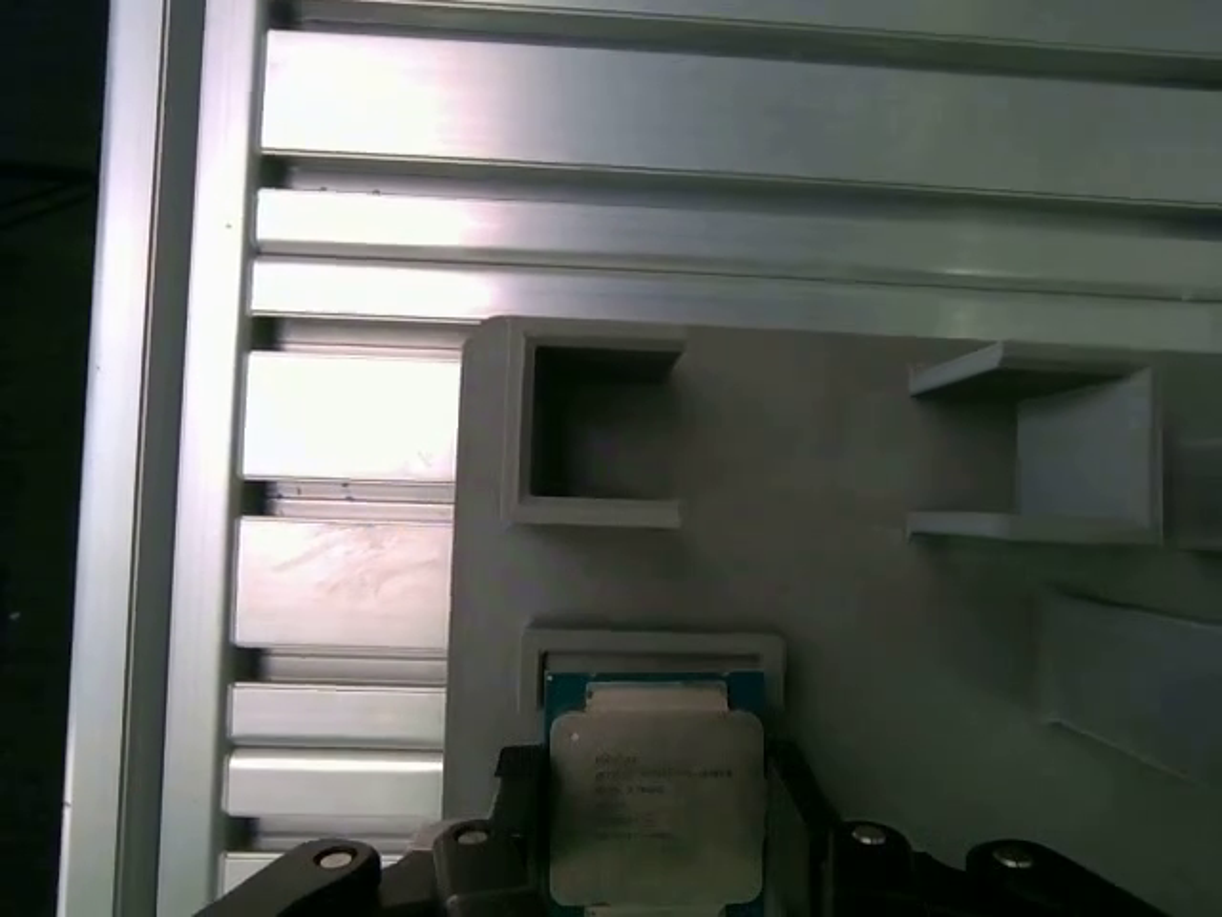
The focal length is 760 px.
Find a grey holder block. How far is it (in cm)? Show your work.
Location: (1089, 430)
Edge pixels: (1035, 346), (1035, 541)
Apparent span = 541 - 346 = 195 px
Actual span: about 3.8 cm
Distance from the camera = focal length * actual span / apparent span = 760 * 3.8 / 195 = 14.8 cm
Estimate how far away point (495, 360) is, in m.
0.178
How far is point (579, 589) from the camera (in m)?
0.177
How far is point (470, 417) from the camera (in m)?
0.179
